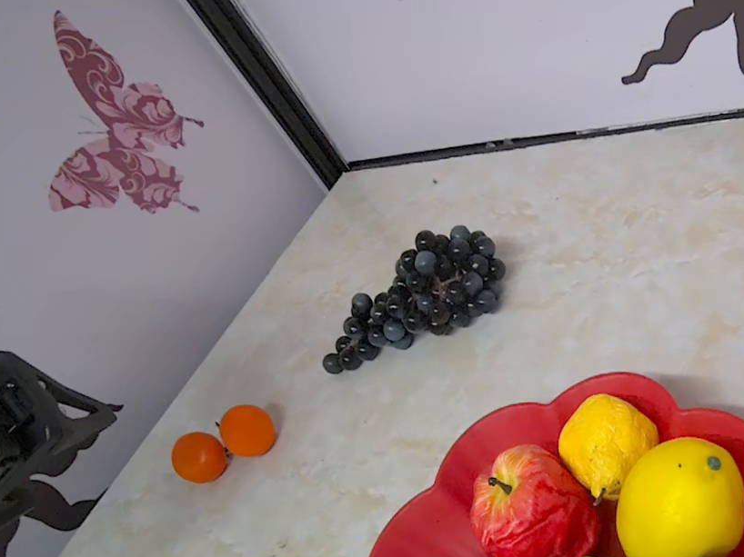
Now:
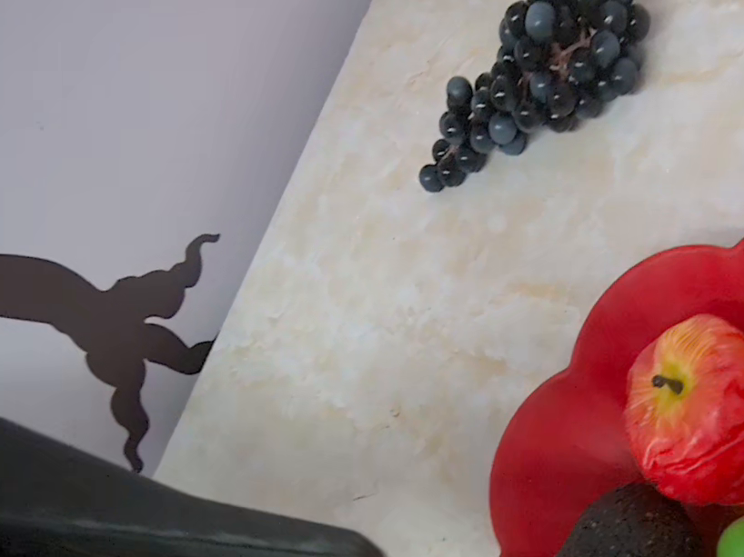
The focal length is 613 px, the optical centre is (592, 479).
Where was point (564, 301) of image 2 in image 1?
[435, 451]
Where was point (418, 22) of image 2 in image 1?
[331, 257]
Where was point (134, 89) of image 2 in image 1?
[70, 285]
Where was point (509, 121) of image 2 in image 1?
[400, 325]
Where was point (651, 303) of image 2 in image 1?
[494, 441]
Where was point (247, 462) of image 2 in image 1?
out of view
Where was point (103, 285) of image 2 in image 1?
out of view
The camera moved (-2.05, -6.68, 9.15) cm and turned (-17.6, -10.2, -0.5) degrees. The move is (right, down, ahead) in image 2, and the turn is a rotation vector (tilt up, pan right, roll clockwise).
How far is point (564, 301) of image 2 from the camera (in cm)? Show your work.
In image 1: (435, 451)
Lens distortion: small, but non-square pixels can throw off triangulation
Depth ≈ 37.0 cm
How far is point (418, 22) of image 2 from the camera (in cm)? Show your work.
In image 1: (331, 257)
Lens distortion: small, but non-square pixels can throw off triangulation
Depth ≈ 54.0 cm
